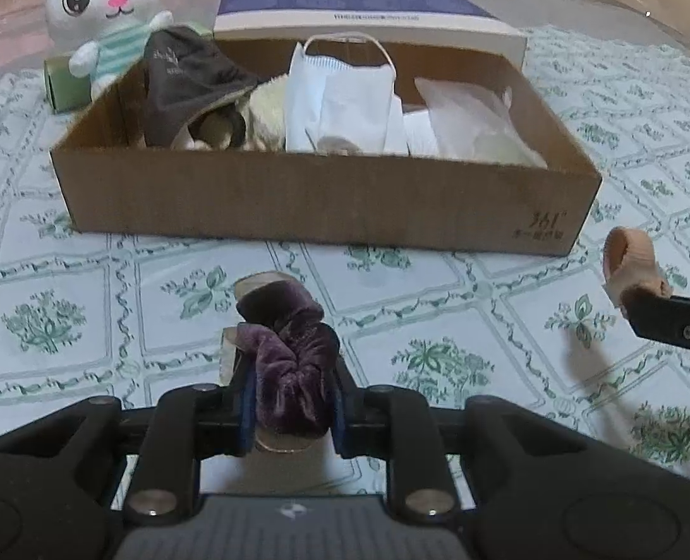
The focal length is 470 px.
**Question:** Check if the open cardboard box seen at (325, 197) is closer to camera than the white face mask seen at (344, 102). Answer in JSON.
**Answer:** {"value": true}

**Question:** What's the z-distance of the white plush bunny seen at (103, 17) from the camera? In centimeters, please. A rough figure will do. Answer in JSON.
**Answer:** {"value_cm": 34}

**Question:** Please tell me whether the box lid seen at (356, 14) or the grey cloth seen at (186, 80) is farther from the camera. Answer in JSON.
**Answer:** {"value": "box lid"}

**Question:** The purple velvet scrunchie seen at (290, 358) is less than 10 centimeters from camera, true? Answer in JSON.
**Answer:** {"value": false}

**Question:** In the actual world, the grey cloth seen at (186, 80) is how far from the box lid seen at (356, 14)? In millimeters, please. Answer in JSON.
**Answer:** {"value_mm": 269}

